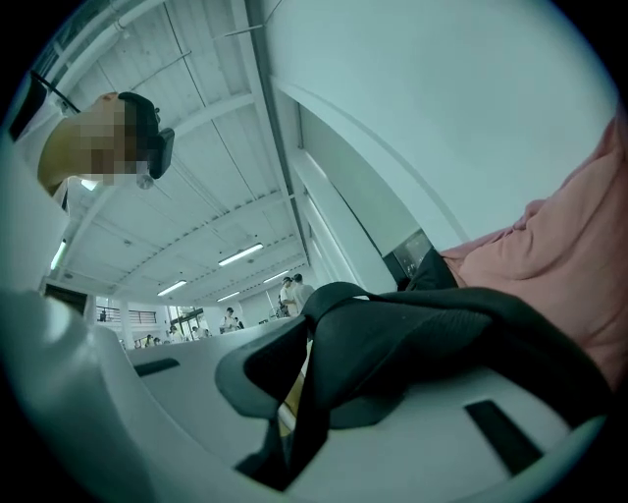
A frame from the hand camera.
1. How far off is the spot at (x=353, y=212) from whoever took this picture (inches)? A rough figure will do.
54
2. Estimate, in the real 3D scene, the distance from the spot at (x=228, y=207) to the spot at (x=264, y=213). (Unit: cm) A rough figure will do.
79
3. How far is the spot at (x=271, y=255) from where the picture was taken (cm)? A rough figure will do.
460
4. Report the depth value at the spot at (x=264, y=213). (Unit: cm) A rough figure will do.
312
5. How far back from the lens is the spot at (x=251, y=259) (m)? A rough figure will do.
4.14
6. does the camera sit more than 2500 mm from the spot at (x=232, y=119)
No.
